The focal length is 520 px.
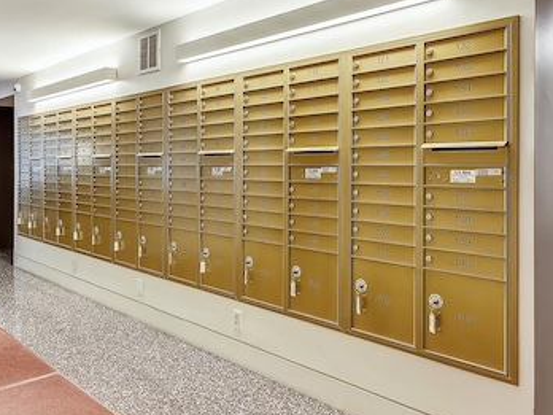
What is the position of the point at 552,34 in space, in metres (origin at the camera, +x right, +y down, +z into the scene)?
(1.12, -0.71, 2.19)

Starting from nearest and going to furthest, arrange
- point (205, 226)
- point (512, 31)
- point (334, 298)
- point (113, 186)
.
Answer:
point (512, 31)
point (334, 298)
point (205, 226)
point (113, 186)

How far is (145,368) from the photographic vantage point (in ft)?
10.7

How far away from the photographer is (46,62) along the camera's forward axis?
522 cm

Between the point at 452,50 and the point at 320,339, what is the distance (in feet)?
5.22

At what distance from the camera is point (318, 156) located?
2766 mm

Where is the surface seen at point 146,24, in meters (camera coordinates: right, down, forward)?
(-0.99, -1.39, 3.83)

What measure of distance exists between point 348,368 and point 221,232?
1163 millimetres

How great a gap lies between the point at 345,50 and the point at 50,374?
2508mm

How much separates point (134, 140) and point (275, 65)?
5.32 feet

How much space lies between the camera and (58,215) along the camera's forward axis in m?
5.20

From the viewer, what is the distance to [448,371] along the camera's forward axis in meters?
2.37

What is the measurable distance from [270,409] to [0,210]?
6313 millimetres

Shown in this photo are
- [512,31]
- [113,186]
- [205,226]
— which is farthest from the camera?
[113,186]

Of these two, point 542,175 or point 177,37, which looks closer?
point 542,175

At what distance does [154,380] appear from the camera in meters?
3.06

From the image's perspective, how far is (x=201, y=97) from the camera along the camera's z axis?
136 inches

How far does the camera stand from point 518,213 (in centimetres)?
213

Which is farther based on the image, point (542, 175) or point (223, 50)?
point (223, 50)

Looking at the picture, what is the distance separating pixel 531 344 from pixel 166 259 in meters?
2.49

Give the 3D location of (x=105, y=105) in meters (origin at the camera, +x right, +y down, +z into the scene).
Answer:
(-1.49, -0.89, 4.41)

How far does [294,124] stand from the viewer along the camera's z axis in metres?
2.88

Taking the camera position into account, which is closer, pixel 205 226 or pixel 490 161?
pixel 490 161
